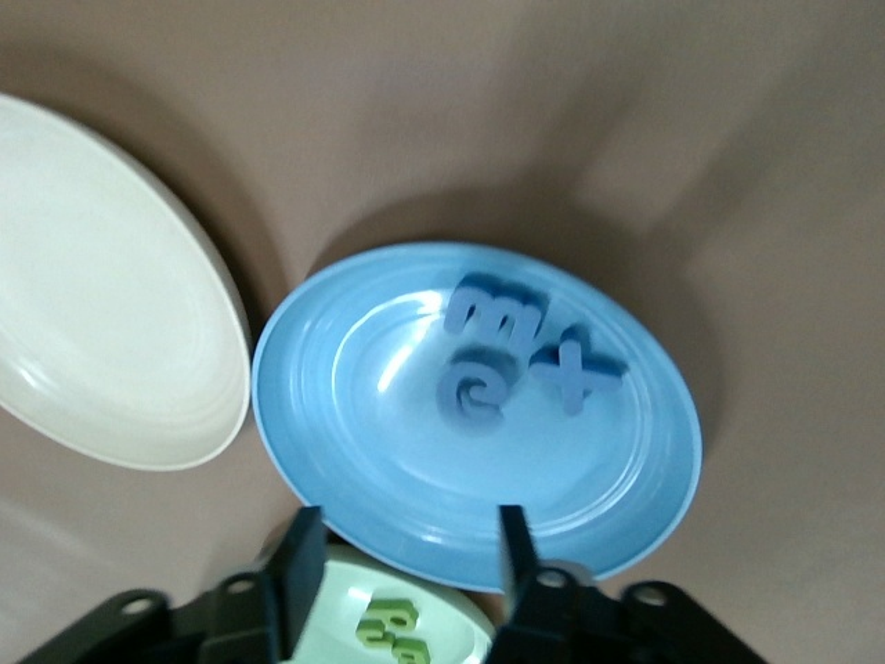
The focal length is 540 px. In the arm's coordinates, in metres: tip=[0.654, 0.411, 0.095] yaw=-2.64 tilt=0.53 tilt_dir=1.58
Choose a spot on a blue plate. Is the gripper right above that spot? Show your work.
Blue plate: pixel (360, 415)
Spot straight below the gripper: (469, 373)
Offset right in the picture ~ -0.055 m
Offset up in the picture ~ -0.040 m
Picture right, in the arm's axes = (cos(yaw), sin(yaw)) = (cos(-2.64), sin(-2.64)) = (-0.877, -0.481)
Picture up, in the arm's axes = (-sin(yaw), cos(yaw)) = (0.481, -0.877)
Move = offset right * picture right + offset up * picture up = -0.055 * (-0.877, -0.481) + (-0.040) * (0.481, -0.877) = (0.029, 0.062) m
Target = tip + move = (0.654, 0.411) + (0.029, 0.062) = (0.683, 0.473) m
Distance to move = sqrt(0.029**2 + 0.062**2) = 0.068 m
Lined up (within 0.02 m)? 0.068 >= 0.02, so no
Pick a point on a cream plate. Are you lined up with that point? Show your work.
Cream plate: pixel (97, 318)
Spot straight below the gripper: (469, 373)
Offset right in the picture ~ -0.204 m
Offset up in the picture ~ -0.008 m (as if seen from straight overhead; perspective puts the point's pixel above the landing spot)
Picture right, in the arm's axes = (cos(yaw), sin(yaw)) = (cos(-2.64), sin(-2.64)) = (-0.877, -0.481)
Picture up, in the arm's axes = (-sin(yaw), cos(yaw)) = (0.481, -0.877)
Move = offset right * picture right + offset up * picture up = -0.204 * (-0.877, -0.481) + (-0.008) * (0.481, -0.877) = (0.175, 0.105) m
Target = tip + move = (0.654, 0.411) + (0.175, 0.105) = (0.829, 0.516) m
Distance to move = sqrt(0.175**2 + 0.105**2) = 0.204 m
Lined up (within 0.02 m)? 0.204 >= 0.02, so no
